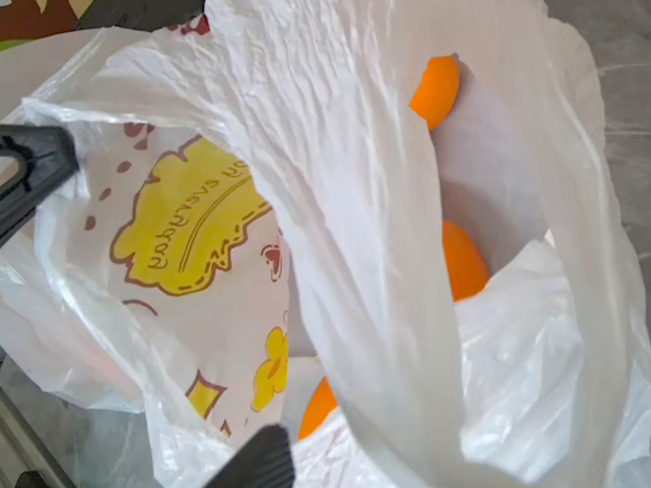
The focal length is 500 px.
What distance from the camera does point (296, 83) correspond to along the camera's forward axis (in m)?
0.166

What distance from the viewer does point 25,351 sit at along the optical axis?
457 millimetres

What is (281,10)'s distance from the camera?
180mm

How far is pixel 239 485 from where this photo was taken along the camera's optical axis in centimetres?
8.9

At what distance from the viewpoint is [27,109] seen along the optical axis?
8.40 inches

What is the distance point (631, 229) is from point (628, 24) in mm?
114

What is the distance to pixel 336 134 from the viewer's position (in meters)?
0.153

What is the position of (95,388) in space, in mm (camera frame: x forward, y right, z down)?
(484, -168, 101)

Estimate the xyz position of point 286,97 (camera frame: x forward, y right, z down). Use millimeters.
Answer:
(167, -11, -44)

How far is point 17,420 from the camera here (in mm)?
648

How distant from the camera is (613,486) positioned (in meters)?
0.225

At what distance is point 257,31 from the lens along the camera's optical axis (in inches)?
7.14

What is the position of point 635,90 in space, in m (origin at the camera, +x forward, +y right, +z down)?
(0.237, 0.169, -0.077)
